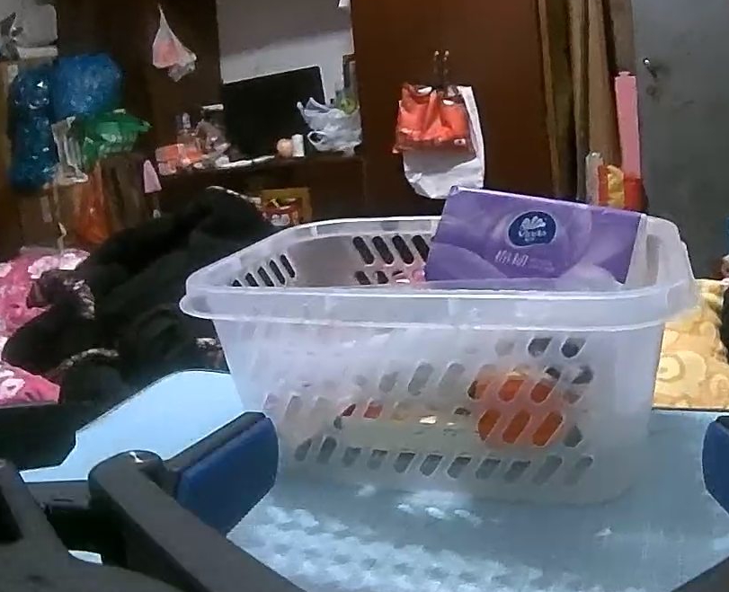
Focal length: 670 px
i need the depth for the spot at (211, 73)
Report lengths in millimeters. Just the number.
3464

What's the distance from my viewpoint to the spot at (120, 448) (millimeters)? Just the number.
474

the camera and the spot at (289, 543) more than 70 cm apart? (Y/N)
N

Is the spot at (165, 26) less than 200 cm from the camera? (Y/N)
N

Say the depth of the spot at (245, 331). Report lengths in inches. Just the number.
14.8

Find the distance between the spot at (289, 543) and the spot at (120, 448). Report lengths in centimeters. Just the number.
18.9

